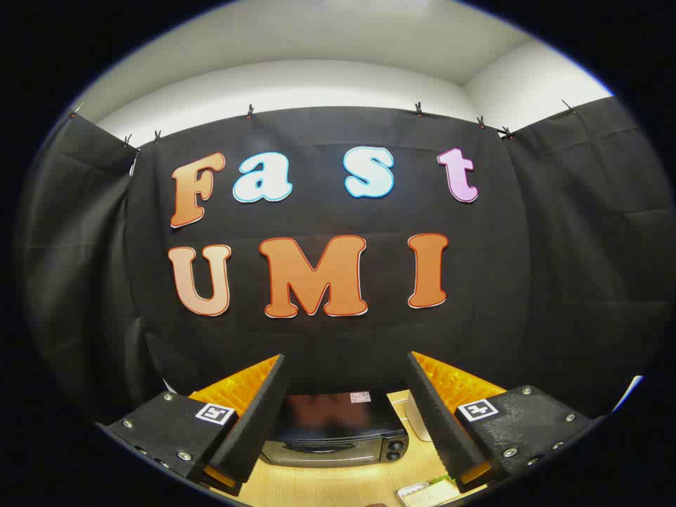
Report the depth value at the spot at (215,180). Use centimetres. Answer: 76.8 centimetres
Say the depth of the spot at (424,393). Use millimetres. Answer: 93 millimetres
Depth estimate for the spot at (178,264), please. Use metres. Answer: 0.738 metres
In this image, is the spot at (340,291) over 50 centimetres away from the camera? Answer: Yes
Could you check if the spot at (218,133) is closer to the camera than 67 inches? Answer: Yes
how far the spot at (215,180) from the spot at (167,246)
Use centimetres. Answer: 35.9 centimetres
